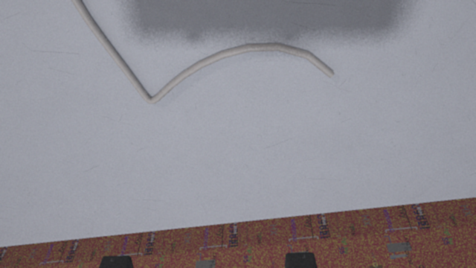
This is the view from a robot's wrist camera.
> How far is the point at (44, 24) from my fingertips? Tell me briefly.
223 millimetres from the fingertips.
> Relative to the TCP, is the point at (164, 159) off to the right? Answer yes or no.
No.
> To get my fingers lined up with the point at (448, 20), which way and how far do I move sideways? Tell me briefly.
159 millimetres to the right, approximately.
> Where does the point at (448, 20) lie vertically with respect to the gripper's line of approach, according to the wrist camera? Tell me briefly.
Around 39 millimetres up, I think.
